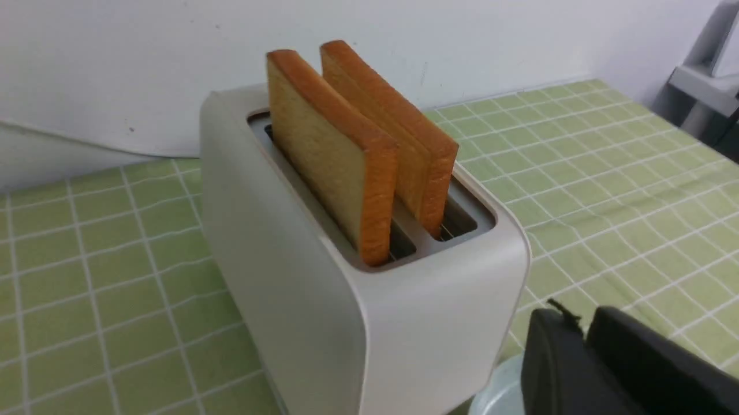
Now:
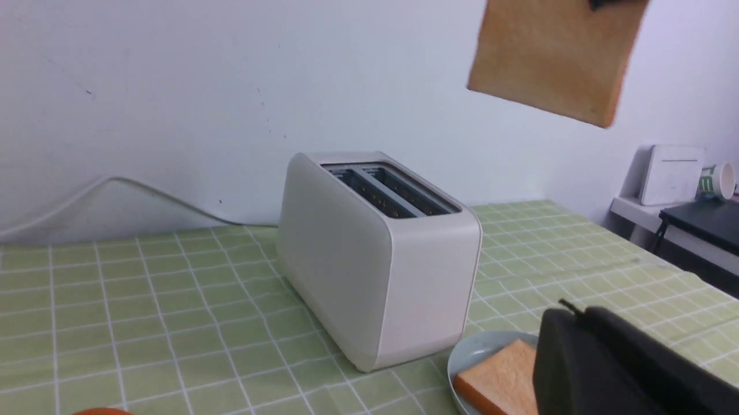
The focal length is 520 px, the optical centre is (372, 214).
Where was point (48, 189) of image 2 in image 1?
out of view
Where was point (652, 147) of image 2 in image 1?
out of view
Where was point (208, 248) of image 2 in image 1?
[114, 209]
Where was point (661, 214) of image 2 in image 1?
[738, 92]
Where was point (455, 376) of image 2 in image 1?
out of view
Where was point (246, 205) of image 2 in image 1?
[172, 131]
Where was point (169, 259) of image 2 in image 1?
[52, 238]
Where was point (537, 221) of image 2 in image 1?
[582, 117]
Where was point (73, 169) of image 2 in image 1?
out of view
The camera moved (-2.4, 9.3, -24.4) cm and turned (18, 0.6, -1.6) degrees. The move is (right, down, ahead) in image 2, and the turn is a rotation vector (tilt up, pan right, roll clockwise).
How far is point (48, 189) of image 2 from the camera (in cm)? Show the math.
Same point in image 1: out of view, so can't triangulate
Depth by eye ≈ 64.8 cm
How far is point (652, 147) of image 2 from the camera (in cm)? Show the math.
Same point in image 1: out of view, so can't triangulate
Depth by eye ≈ 121.9 cm
